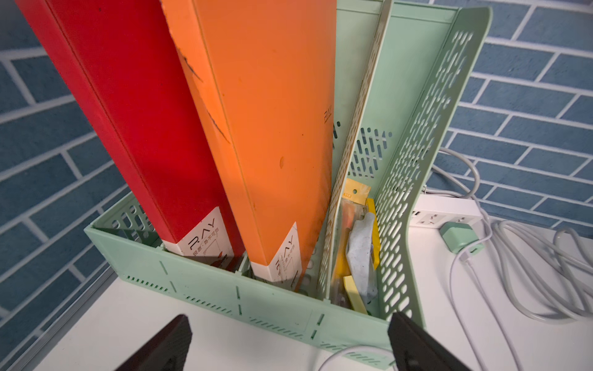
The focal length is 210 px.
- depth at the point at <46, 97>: 21.7 centimetres.
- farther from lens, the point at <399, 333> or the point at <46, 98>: The point at <46, 98>.
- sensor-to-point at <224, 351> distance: 21.9 centimetres.
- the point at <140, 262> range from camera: 21.8 centimetres.
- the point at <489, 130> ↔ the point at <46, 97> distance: 62.6 centimetres.
